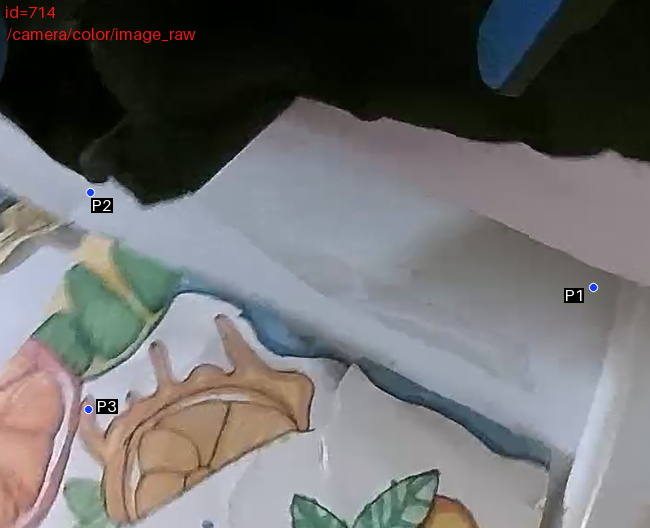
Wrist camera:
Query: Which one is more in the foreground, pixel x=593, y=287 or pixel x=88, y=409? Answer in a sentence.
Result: Of pixel x=593, y=287 and pixel x=88, y=409, the camera is closer to pixel x=88, y=409.
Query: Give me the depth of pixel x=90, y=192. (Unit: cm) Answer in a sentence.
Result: Pixel x=90, y=192 is at a depth of 29.7 cm.
